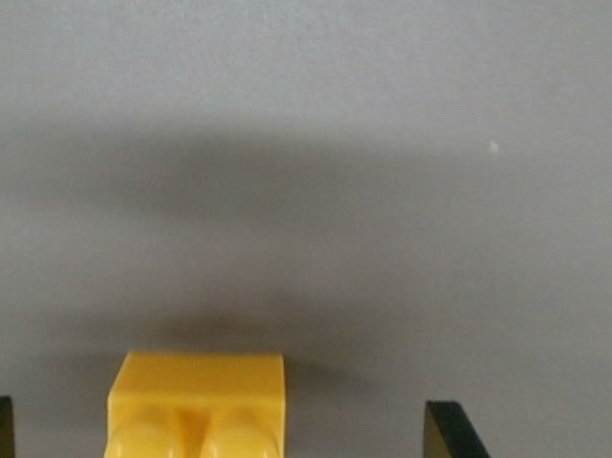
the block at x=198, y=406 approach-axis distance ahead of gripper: 0.08 m
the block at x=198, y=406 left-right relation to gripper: Left
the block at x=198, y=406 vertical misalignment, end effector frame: Down 0.04 m
